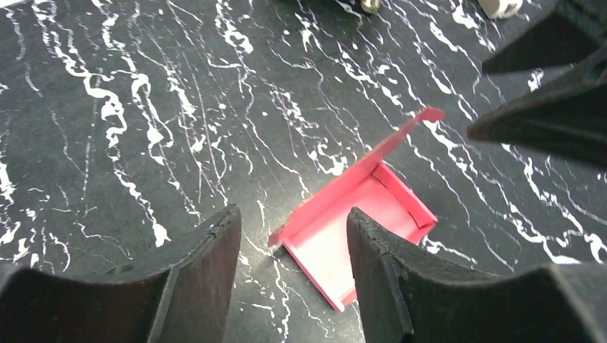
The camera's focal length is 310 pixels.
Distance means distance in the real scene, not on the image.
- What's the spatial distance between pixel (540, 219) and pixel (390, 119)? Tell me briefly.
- The 3D distance between pixel (540, 219) and pixel (390, 119) comes to 19.6 cm.
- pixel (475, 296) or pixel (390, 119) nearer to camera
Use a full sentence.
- Pixel (475, 296) and pixel (390, 119) differ in depth, and the closer of them is pixel (475, 296).
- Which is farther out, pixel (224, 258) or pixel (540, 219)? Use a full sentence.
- Comparing how far pixel (224, 258) and pixel (540, 219) are from the camera, the farther is pixel (540, 219).
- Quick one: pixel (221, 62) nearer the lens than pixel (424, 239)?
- no
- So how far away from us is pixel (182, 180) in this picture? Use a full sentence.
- Relative to the camera, pixel (182, 180) sits at a depth of 31.7 cm.
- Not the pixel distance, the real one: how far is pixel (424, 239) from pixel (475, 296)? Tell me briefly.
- The distance separating pixel (424, 239) and pixel (475, 296) is roughly 29.4 cm.
